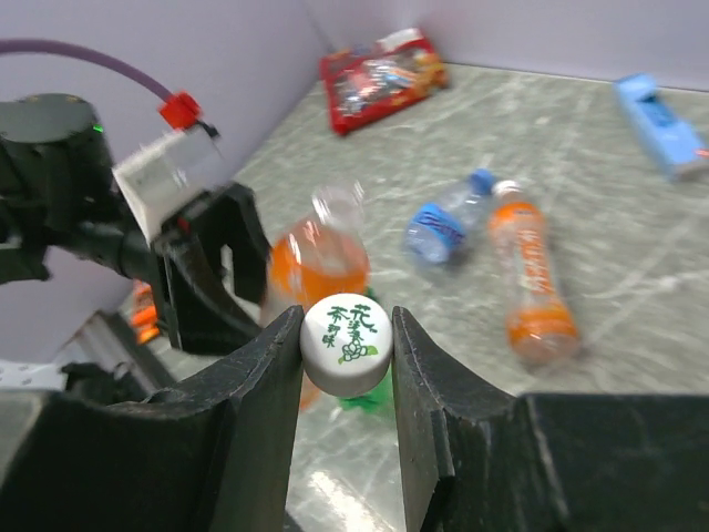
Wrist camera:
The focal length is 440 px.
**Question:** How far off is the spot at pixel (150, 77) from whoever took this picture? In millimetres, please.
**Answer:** I'd say 730 mm.

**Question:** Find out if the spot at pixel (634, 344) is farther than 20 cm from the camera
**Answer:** Yes

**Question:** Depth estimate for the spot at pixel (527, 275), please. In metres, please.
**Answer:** Depth: 0.449 m.

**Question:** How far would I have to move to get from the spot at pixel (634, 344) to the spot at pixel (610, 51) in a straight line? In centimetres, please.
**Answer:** The distance is about 41.5 cm.

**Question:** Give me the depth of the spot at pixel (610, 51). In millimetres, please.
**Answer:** That's 596 mm.

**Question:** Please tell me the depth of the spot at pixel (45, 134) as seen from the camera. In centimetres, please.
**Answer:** Around 25.6 cm.

